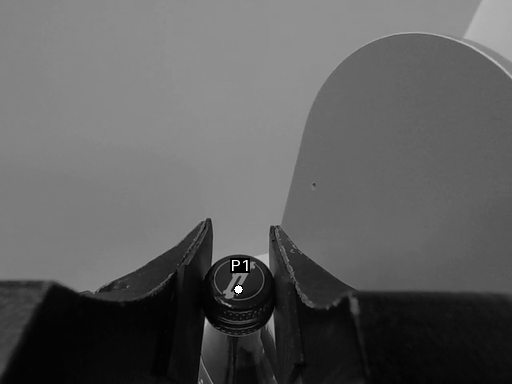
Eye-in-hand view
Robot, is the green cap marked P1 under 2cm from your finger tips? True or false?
False

